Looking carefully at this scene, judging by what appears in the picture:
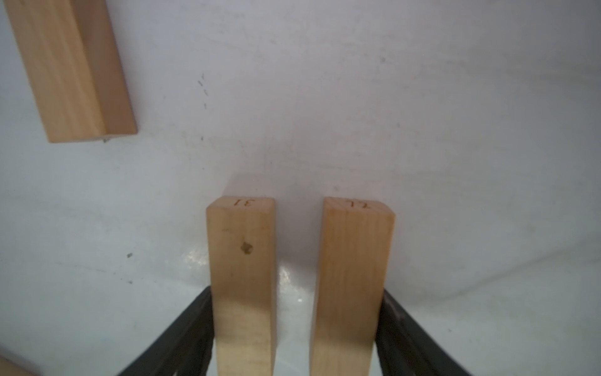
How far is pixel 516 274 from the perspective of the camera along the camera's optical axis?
0.298 ft

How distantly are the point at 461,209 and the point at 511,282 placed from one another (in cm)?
4.0

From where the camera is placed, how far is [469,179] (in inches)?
3.33

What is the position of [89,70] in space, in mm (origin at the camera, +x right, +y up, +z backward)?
(-70, 34, -72)

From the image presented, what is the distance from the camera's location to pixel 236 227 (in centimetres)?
7.8

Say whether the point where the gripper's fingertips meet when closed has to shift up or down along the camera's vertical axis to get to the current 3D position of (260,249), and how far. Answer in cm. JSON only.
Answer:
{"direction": "up", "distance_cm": 2.5}

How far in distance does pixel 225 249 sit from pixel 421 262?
0.276 feet

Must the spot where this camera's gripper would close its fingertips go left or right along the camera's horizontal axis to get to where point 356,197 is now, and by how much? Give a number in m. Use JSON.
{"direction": "right", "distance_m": 0.028}

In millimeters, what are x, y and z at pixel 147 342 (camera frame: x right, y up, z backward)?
(-76, -81, -111)

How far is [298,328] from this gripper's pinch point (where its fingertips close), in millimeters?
21

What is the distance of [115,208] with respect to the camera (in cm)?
9.6

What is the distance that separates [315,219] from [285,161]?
1.06 inches

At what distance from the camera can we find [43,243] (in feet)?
0.34

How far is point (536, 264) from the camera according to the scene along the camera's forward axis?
0.294 feet

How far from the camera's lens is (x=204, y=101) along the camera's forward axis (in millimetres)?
85

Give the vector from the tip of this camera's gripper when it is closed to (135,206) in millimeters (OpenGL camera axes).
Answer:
(-71, 38, -1)

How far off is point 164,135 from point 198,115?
1.7cm

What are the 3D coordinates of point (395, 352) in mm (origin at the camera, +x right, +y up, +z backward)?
(37, -59, -76)

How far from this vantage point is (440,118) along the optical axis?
0.08 metres

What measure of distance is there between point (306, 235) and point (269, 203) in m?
0.02

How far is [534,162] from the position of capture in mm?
82

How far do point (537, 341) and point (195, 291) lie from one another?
0.529 ft
